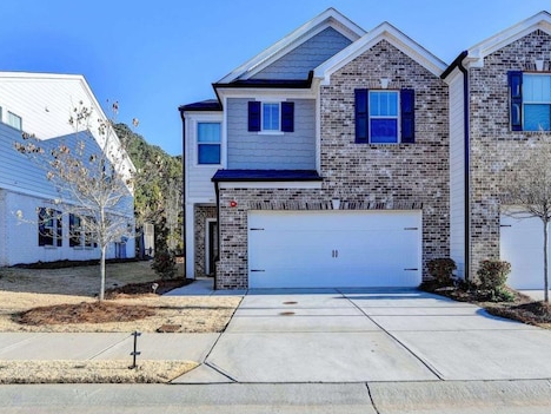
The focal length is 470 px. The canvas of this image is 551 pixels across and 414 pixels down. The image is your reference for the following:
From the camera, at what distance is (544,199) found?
966cm

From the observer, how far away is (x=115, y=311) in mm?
9504

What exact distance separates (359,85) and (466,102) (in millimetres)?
3093

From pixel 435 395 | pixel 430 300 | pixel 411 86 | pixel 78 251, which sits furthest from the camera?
pixel 78 251

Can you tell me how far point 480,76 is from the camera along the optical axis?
12706mm

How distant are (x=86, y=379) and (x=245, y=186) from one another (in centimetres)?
883

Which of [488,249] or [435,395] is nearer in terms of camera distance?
[435,395]

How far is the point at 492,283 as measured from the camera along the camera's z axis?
37.1ft

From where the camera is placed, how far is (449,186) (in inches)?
543

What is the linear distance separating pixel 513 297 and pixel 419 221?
11.6 feet

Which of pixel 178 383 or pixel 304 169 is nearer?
pixel 178 383

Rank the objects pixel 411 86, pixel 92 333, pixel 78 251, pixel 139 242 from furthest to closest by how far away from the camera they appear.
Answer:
1. pixel 139 242
2. pixel 78 251
3. pixel 411 86
4. pixel 92 333

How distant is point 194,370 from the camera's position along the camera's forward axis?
5.85 meters

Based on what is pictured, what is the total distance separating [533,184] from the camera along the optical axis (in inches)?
394

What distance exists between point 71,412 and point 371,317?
19.5ft

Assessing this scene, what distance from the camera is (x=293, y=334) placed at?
25.9ft

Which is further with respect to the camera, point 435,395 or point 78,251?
point 78,251

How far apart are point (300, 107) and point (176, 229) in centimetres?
1926

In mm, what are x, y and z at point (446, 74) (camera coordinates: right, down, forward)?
(5049, -3885, 13695)

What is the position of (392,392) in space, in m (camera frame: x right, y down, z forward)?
(1.30, 2.05, 5.14)

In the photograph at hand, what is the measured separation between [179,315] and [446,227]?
8376mm

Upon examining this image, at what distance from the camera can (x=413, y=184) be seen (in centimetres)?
1380

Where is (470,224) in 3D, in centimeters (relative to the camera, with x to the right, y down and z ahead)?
(529, 48, 1256)
